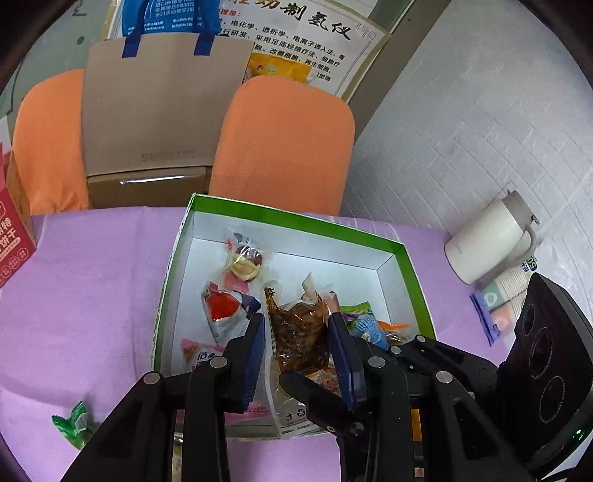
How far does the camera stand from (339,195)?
658 millimetres

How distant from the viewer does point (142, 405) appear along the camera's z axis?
50 millimetres

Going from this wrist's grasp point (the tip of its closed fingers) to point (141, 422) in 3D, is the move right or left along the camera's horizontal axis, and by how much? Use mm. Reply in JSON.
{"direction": "left", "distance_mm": 47}

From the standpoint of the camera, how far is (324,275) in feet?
0.997

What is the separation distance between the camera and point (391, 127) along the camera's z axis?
0.740 metres

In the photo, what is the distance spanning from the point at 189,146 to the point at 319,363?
0.615 meters

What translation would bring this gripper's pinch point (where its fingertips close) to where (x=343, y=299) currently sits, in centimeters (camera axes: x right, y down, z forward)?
(6.1, 1.7, 16.3)

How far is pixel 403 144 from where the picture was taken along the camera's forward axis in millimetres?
707

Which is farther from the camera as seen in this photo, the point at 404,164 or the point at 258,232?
the point at 404,164

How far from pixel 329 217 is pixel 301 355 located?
0.973ft

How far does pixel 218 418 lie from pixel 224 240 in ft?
0.762

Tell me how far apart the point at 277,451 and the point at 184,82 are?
67.5 cm

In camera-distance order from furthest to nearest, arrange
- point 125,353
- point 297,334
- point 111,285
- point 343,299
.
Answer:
point 343,299, point 111,285, point 125,353, point 297,334

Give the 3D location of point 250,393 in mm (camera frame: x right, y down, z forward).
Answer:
(-18, 51, 75)

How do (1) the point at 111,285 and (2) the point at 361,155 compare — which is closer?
(1) the point at 111,285

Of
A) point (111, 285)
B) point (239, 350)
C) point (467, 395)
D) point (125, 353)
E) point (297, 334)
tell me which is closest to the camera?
point (467, 395)

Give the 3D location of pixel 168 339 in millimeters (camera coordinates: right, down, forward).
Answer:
(-108, 65, 160)

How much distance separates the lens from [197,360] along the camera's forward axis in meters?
0.151

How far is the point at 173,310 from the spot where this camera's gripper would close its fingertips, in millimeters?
125

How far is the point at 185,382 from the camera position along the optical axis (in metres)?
0.070

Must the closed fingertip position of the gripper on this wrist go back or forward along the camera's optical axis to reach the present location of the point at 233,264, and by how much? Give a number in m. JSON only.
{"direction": "forward", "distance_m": 0.095}

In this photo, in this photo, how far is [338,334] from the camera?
3.96 inches

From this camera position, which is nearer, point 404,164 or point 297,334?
point 297,334

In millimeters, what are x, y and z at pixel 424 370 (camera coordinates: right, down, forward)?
(78, 67, 113)

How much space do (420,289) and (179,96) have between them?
0.627m

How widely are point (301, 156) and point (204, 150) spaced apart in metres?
0.268

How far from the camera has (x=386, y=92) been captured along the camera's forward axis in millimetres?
715
